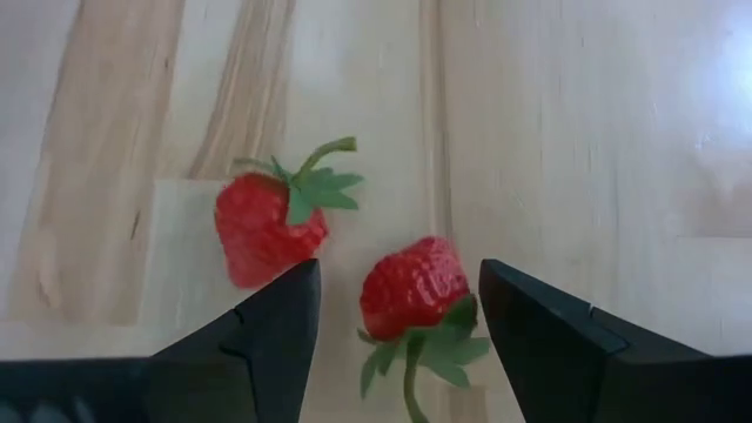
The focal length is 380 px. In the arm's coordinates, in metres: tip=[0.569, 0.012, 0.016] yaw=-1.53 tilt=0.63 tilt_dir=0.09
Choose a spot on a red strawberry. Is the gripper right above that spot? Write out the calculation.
Red strawberry: pixel (416, 281)
Going straight down, the gripper lands at: (412, 277)
Gap right in the picture ≈ 0.001 m
Gap up in the picture ≈ -0.002 m
Picture right, in the arm's axes = (cos(yaw), sin(yaw)) = (cos(-1.53), sin(-1.53)) = (0.041, -0.999)
Picture up, in the arm's axes = (-sin(yaw), cos(yaw)) = (0.999, 0.041)
Move = gap right * picture right + gap up * picture up = 0.001 * (0.041, -0.999) + (-0.002) * (0.999, 0.041) = (-0.002, -0.001) m
Goal = tip + move = (0.569, 0.012) + (-0.002, -0.001) = (0.567, 0.011) m
Distance to move = sqrt((-0.002)^2 + (-0.001)^2) = 0.002 m
Lined up (within 0.02 m)? 0.002 < 0.02, so yes
